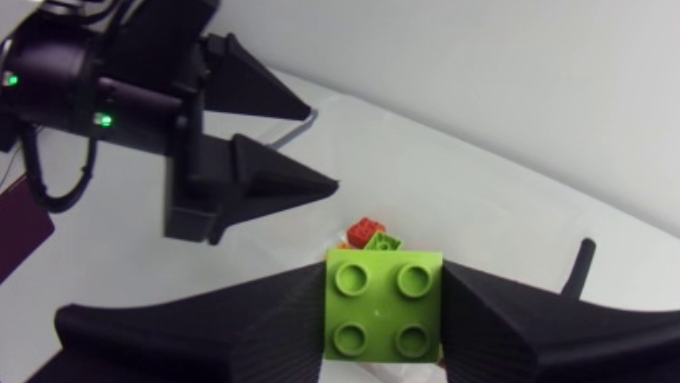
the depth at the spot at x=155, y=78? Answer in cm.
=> 19.8 cm.
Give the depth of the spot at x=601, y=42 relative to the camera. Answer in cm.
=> 36.6 cm.
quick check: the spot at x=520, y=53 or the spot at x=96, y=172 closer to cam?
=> The spot at x=520, y=53.
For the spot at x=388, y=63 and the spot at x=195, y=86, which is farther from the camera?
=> The spot at x=388, y=63.
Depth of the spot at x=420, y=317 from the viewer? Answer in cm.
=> 9.5 cm.
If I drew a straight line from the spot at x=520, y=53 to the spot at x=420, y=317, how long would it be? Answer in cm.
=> 48.3 cm.
